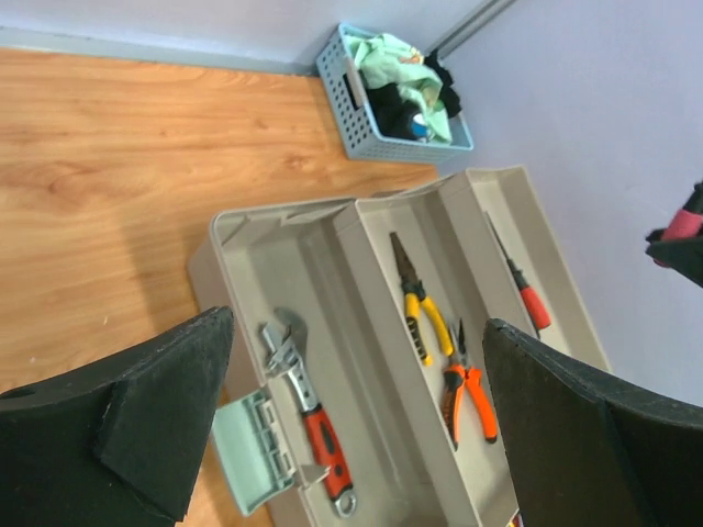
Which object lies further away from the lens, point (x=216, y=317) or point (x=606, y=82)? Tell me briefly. Farther: point (x=606, y=82)
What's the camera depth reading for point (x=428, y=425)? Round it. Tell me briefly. 0.44 m from the camera.
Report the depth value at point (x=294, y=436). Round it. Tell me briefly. 0.50 m from the camera.
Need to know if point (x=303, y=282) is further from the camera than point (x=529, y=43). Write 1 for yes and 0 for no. 0
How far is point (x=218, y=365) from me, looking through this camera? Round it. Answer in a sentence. Its depth is about 0.14 m.
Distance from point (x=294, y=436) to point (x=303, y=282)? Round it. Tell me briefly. Around 0.19 m, point to point.
